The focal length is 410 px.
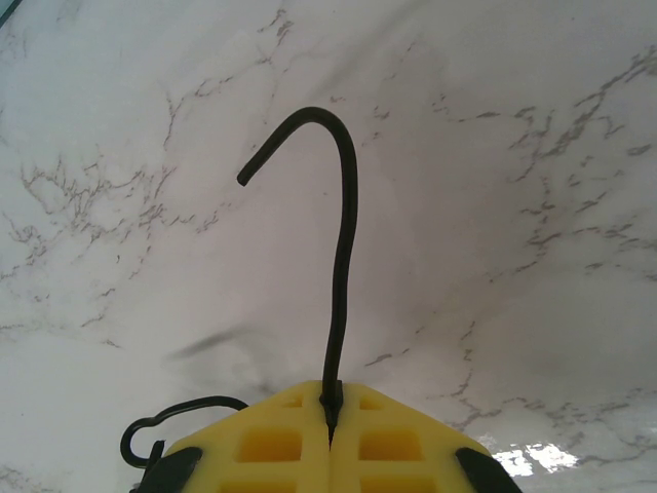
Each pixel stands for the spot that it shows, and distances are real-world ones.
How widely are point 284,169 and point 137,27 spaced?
0.080 m

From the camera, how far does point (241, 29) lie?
0.124 m

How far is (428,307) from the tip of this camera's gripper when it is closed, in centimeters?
3.6

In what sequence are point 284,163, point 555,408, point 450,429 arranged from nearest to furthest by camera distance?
point 450,429 → point 555,408 → point 284,163

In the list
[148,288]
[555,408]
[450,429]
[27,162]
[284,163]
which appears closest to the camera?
[450,429]

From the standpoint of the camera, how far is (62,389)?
0.599 feet

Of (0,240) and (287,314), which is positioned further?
(0,240)

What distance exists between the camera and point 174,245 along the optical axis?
14.4cm

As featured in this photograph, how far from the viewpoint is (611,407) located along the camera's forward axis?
9.2 cm

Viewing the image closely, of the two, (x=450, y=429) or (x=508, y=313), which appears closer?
(x=450, y=429)

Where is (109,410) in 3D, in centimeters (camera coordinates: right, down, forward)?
(-9.2, 6.8, 16.9)

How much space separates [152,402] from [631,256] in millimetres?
163

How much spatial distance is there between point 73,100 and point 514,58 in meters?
0.160

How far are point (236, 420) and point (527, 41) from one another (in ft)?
0.335

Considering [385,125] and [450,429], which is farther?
[385,125]

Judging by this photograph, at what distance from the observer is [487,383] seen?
103 millimetres

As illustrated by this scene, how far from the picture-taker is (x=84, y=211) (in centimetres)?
16.3

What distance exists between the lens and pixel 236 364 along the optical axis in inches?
5.42

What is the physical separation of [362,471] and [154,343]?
11.9 centimetres

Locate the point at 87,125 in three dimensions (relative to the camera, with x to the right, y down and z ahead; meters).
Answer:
(-0.095, -0.049, 0.158)

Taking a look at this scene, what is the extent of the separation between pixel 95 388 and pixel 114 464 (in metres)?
0.033

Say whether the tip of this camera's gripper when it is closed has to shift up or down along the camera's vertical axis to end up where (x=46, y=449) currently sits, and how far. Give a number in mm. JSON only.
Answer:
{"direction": "down", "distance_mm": 60}

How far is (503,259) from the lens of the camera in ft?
0.325

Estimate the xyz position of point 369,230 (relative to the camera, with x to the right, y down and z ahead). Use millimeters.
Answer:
(11, -5, 113)

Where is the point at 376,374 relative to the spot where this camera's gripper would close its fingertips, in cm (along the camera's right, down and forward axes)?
(1.3, 0.0, 2.3)

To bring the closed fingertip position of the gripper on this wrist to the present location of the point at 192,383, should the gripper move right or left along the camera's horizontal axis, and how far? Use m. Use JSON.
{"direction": "left", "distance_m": 0.050}

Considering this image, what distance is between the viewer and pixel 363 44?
0.108 metres
